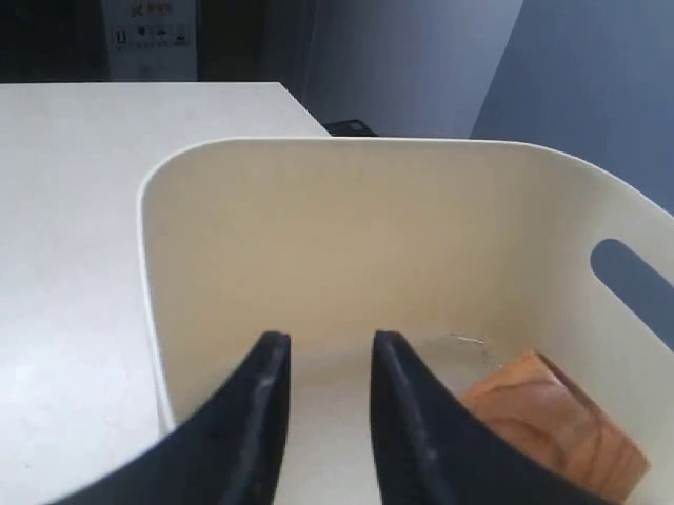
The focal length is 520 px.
Operator: Range to the wooden cup at (552, 425)?
Robot: ~21.6 cm
Operator: distance the wooden cup at (552, 425) and the surface at (60, 476)
Robot: ~21.8 cm
Operator: Q: distance between the surface at (472, 208) and the surface at (498, 94)?
Robot: ~44.3 cm
Operator: Report the depth value at the surface at (419, 396).
Robot: ~8.8 cm
Operator: does the camera sit more than 60 cm from the surface at (491, 370)
(Y/N)
Robot: N
